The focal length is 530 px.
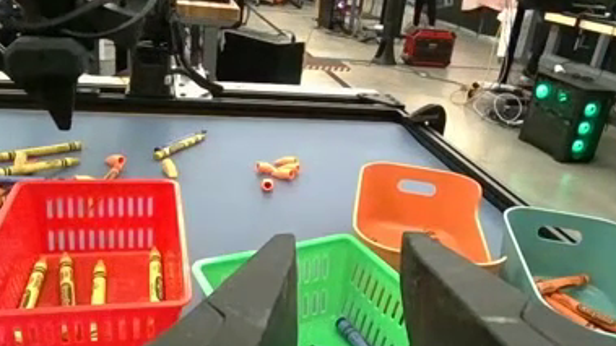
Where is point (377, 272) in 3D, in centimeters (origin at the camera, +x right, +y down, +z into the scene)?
(4.3, 6.1, 32.4)

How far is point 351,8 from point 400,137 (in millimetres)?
4654

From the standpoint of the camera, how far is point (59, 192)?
1.222 ft

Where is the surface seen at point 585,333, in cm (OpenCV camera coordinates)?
(3.4, 2.0, 6.5)

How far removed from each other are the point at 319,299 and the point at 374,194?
0.155 metres

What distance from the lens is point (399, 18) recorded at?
512.7 cm

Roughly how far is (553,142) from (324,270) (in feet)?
12.304

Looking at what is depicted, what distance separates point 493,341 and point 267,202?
0.451 metres

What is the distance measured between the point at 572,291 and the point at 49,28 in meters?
0.498

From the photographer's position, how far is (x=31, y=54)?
0.432 meters

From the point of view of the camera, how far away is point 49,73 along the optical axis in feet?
1.601

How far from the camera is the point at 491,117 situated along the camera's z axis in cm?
461.3

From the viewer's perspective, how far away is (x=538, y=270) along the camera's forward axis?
1.408 feet

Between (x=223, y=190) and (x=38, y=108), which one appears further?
(x=38, y=108)

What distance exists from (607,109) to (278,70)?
97.20 inches

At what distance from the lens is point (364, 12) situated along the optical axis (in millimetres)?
5307

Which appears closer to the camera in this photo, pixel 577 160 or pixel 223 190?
pixel 223 190

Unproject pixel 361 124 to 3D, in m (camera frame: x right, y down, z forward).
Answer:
(0.079, -0.072, 0.784)

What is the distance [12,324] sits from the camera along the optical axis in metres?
0.245

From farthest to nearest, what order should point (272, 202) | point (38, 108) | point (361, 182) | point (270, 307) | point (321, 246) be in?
point (38, 108) → point (272, 202) → point (361, 182) → point (321, 246) → point (270, 307)

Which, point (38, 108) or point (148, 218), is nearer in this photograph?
point (148, 218)

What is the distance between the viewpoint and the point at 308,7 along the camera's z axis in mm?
5259

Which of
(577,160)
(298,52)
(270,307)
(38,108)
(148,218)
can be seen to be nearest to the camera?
(270,307)
